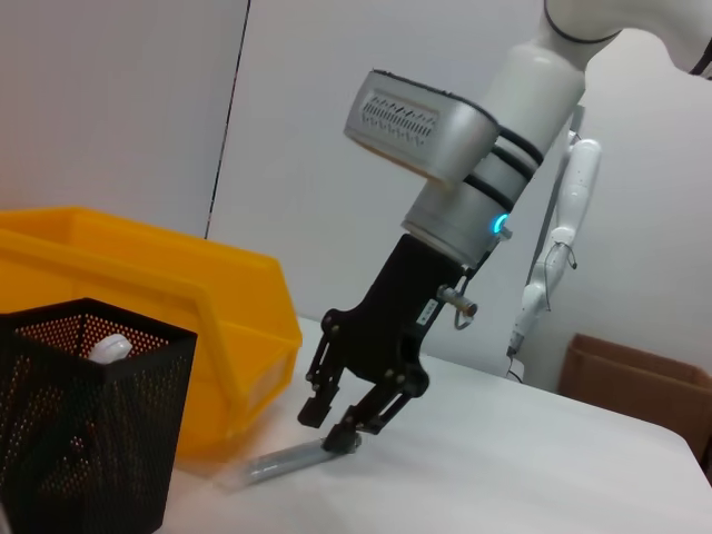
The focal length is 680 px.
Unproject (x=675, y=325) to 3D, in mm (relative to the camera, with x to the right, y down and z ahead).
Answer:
(1310, 222, 2741)

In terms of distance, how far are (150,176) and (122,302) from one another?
0.329 meters

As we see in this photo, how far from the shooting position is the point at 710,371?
2.729 metres

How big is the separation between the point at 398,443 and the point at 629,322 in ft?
8.181

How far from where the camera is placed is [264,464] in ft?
1.453

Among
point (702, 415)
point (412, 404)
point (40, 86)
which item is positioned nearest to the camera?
point (40, 86)

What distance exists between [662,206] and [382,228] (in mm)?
2217

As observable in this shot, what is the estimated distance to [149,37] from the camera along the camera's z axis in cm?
66.1

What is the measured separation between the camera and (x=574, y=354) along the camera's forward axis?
2595mm

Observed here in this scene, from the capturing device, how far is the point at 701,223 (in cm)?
266.4

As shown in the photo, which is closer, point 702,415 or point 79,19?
point 79,19

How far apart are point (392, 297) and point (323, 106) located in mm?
439

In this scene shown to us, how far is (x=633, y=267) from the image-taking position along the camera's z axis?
9.001ft

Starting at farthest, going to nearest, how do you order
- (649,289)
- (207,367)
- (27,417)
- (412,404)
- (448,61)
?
(649,289) > (448,61) > (412,404) > (207,367) > (27,417)

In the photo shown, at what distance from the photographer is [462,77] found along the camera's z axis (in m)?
0.774

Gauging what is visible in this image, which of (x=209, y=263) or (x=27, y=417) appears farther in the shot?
(x=209, y=263)

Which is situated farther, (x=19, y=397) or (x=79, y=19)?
(x=79, y=19)

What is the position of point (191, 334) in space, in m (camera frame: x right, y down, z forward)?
(-0.080, 0.033, 0.349)

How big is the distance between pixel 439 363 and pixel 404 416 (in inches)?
7.72

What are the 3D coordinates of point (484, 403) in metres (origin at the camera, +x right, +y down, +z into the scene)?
(0.137, 0.134, 0.685)

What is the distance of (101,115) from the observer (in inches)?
24.44

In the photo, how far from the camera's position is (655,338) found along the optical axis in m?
2.765

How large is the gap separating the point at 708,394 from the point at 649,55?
4.190 ft
